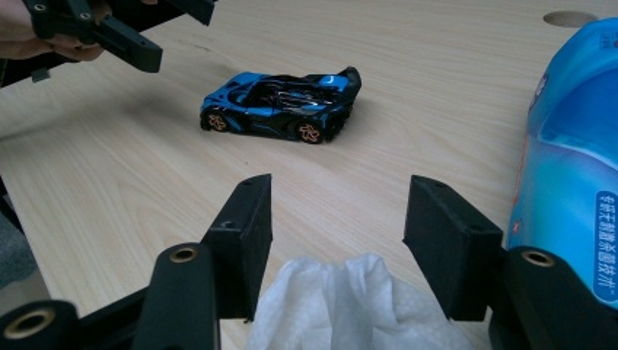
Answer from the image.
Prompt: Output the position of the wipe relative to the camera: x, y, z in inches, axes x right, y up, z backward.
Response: (0.4, -2.2, -5.3)

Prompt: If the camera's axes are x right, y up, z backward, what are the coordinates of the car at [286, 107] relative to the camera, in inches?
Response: (-0.7, 2.1, -9.9)

